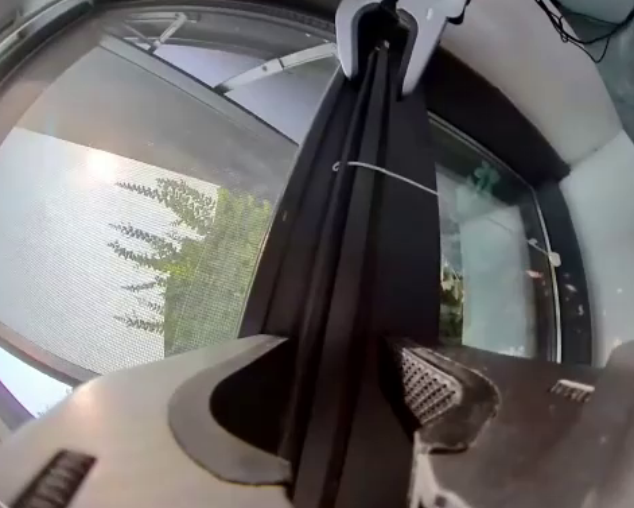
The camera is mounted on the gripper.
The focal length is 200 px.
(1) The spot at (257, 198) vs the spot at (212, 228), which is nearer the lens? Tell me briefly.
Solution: The closer one is the spot at (212, 228).
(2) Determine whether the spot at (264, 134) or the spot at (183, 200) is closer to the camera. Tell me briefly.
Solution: The spot at (183, 200) is nearer.
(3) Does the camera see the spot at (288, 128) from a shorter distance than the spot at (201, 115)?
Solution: no
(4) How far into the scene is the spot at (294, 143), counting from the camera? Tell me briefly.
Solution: Its depth is about 55.3 centimetres.
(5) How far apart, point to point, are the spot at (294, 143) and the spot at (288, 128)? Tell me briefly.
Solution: roughly 4.9 centimetres
